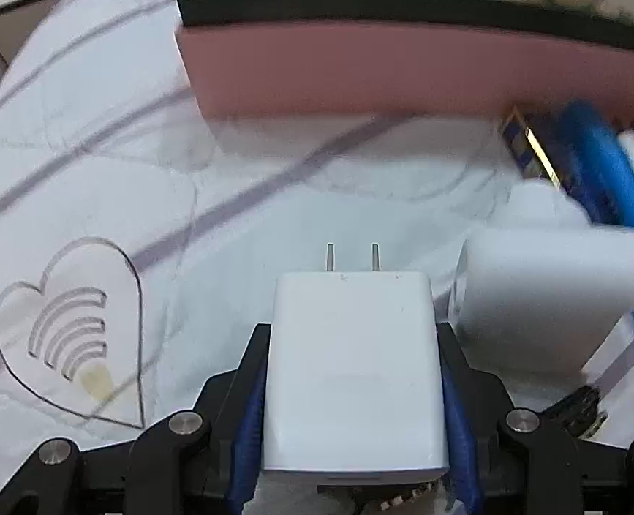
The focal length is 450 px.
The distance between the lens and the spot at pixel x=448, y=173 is 16 cm.
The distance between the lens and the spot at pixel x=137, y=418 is 13 cm.
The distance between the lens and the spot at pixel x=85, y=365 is 13 cm.
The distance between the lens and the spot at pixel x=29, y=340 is 14 cm.
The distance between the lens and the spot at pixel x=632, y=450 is 6 cm.
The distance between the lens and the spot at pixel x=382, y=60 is 15 cm.
